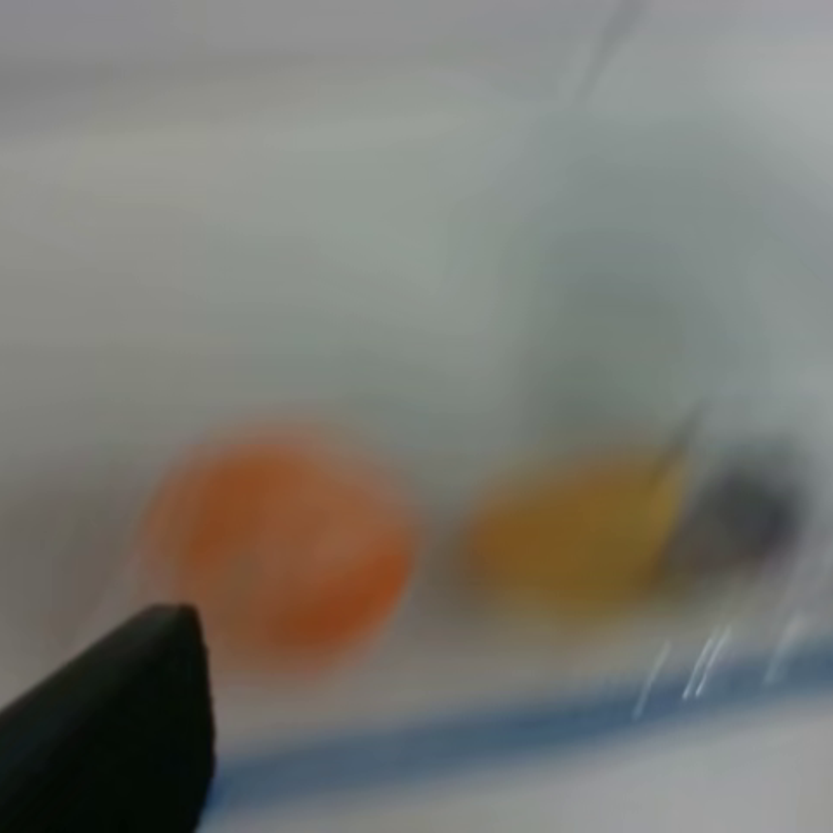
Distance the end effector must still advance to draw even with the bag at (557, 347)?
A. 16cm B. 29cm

B

